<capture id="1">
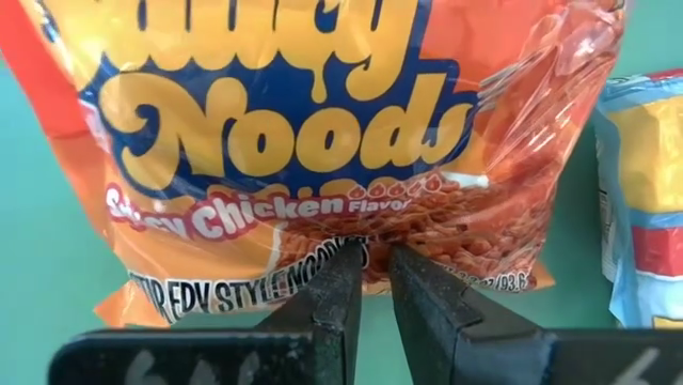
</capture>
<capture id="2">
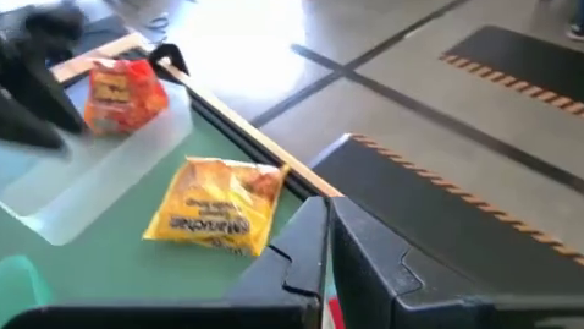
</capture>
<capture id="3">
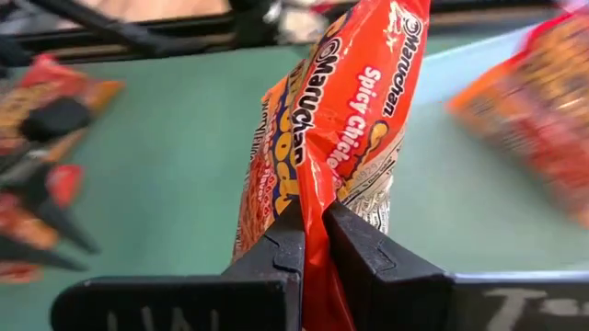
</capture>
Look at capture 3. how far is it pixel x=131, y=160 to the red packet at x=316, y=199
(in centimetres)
Roughly 32.2 cm in a straight line.
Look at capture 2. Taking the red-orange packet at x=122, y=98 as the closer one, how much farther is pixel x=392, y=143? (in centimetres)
About 120.8 cm further away.
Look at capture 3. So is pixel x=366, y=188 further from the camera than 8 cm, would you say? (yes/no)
yes
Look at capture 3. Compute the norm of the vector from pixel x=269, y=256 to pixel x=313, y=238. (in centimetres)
About 2.1 cm, straight-line.
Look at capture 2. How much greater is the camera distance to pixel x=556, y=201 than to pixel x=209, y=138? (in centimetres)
Depth difference is 87.0 cm.
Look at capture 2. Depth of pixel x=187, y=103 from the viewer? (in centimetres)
Its depth is about 56.2 cm.
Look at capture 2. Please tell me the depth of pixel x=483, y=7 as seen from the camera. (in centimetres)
I'd say 258.8 cm.
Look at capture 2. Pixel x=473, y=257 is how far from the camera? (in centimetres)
About 133.4 cm from the camera.
